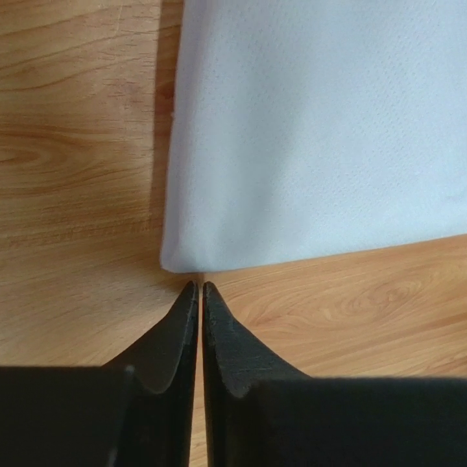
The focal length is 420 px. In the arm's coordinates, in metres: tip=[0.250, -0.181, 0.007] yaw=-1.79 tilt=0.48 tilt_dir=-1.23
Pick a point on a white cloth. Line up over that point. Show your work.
White cloth: at (390, 122)
Where the gripper would land: (196, 286)
Error right in the picture ≈ 0.059 m
Error up in the picture ≈ 0.057 m
Picture right, in the arm's axes = (cos(yaw), sin(yaw)) = (cos(-1.79), sin(-1.79)) = (-0.217, -0.976)
Picture up, in the arm's axes = (-sin(yaw), cos(yaw)) = (0.976, -0.217)
Move = error right × picture right + error up × picture up = 0.059 × (-0.217, -0.976) + 0.057 × (0.976, -0.217) = (0.043, -0.070) m
Goal = tip + move = (0.250, -0.181) + (0.043, -0.070) = (0.293, -0.251) m
Distance to move = √(0.043² + (-0.070)²) = 0.082 m
Lined up before the move (within 0.02 m)? 0.082 ≥ 0.02, so no
